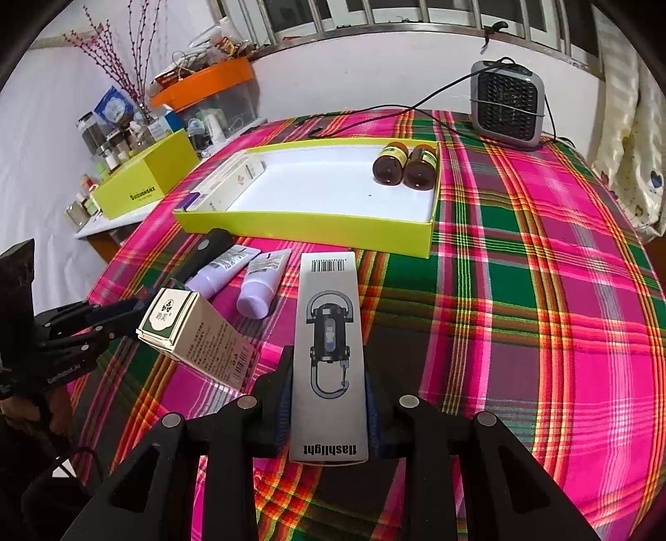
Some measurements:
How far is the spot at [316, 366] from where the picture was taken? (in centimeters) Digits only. 10.3
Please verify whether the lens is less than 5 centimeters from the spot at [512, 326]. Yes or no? No.
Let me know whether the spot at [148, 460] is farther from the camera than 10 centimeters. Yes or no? No.
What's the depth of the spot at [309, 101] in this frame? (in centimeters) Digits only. 60.6
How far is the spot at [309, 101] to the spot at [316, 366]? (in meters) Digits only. 0.764
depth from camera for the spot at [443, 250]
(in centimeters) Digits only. 18.1
